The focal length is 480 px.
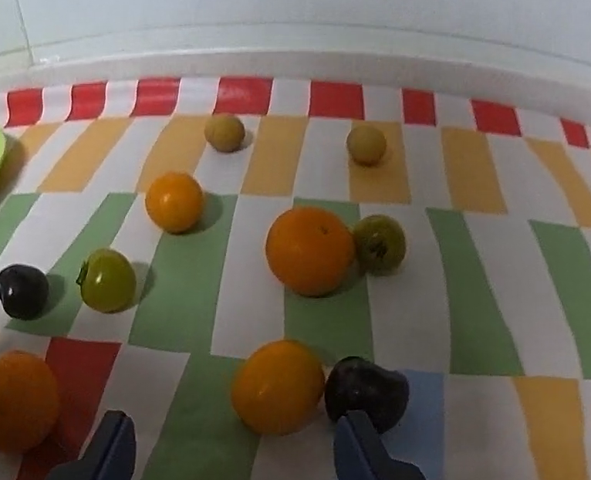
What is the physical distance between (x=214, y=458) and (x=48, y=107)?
0.361m

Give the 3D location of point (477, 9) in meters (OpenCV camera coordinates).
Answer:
(0.154, -0.193, 0.342)

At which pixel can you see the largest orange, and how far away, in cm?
(309, 250), 20.3 cm

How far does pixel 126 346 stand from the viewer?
0.194 meters

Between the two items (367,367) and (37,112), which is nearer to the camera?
(367,367)

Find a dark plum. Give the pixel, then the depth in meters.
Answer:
(365, 392), 0.156 meters

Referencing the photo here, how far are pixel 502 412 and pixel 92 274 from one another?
7.36 inches

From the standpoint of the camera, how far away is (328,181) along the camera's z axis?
0.293 metres

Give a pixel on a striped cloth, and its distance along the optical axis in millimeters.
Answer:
(459, 302), 219 millimeters

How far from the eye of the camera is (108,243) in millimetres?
248

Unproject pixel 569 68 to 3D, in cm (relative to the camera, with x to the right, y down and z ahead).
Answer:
(25.0, -15.9, 35.9)

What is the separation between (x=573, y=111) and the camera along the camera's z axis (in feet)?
1.209

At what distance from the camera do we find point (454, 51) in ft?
1.192

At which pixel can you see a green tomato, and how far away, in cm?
(108, 279), 19.8 cm

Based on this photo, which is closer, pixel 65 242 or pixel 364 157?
pixel 65 242

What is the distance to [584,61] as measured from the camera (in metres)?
0.355

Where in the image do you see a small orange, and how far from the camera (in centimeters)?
(175, 200), 23.9 centimeters

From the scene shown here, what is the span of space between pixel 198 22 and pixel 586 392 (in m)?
0.374

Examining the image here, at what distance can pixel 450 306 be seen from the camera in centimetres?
21.7

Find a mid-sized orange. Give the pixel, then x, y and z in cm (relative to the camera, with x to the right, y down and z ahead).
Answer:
[277,386], at (-0.6, 5.0, 15.6)

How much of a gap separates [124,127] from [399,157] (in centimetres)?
21.1

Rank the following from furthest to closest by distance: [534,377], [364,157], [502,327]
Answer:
1. [364,157]
2. [502,327]
3. [534,377]

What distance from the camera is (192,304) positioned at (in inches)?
8.44
